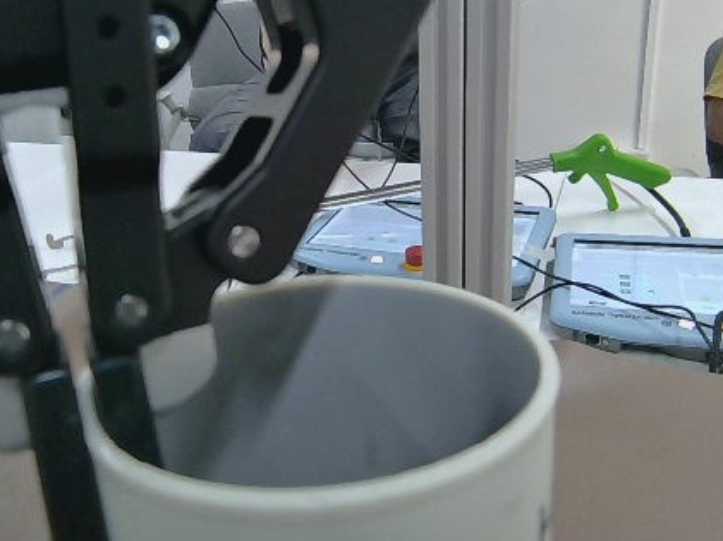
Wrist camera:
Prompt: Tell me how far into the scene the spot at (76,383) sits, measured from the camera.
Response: 11.7 centimetres

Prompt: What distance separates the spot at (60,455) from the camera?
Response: 11.7 centimetres

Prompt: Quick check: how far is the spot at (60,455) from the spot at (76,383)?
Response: 1.1 centimetres

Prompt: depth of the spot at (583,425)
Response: 54.6 centimetres

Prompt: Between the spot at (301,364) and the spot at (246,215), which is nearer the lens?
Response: the spot at (246,215)

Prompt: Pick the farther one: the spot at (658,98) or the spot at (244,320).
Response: the spot at (658,98)

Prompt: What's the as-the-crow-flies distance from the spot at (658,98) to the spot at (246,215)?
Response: 242.9 centimetres

